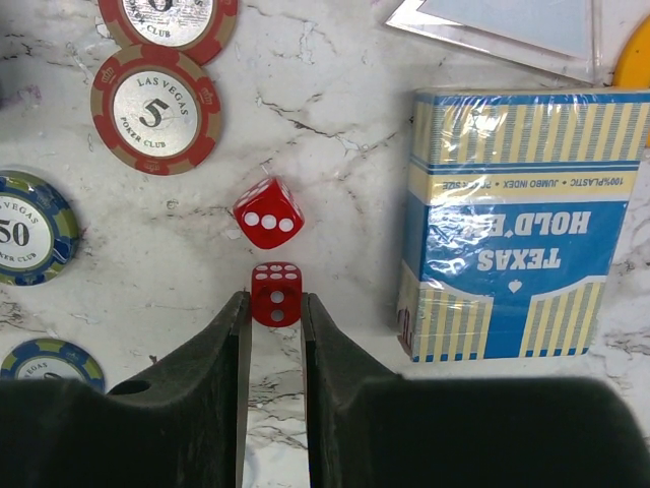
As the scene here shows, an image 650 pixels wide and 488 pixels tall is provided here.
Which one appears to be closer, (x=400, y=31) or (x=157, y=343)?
(x=400, y=31)

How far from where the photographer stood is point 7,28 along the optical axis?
12.3cm

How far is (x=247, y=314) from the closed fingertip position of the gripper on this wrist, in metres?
0.025

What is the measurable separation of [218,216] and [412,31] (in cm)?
8.5

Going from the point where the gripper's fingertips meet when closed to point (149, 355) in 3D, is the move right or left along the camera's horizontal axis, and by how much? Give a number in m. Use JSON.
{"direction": "left", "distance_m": 0.054}

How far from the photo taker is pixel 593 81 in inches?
5.66

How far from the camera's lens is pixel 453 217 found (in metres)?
0.138

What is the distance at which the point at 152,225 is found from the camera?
151mm

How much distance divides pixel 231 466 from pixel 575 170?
0.125 meters

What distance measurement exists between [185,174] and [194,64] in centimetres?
3.5

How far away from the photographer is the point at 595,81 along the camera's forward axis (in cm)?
14.4

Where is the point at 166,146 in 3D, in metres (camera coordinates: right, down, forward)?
(-0.051, -0.031, 0.138)

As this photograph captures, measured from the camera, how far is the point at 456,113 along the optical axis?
0.126 metres

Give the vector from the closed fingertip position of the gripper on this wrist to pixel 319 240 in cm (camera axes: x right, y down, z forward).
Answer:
(1.3, -2.1, 1.1)

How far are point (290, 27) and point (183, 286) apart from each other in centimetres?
9.6

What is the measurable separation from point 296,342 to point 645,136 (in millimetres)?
133

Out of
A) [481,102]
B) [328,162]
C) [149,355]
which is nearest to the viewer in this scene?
[481,102]

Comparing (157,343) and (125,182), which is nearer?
(125,182)

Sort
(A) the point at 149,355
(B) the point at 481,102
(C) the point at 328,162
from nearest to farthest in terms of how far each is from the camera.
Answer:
1. (B) the point at 481,102
2. (C) the point at 328,162
3. (A) the point at 149,355

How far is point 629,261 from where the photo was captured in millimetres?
176

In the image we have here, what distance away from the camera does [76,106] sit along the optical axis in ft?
0.438

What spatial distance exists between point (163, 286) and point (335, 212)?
0.069m

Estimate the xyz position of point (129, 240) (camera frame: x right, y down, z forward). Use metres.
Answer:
(-0.070, -0.001, 0.152)

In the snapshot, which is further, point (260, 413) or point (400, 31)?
point (260, 413)

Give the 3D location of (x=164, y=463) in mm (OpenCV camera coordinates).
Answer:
(-20, 28, 54)

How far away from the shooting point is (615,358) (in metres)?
0.194

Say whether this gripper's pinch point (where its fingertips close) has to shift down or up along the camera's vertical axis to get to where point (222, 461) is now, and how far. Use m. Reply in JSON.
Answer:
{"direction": "down", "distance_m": 0.020}
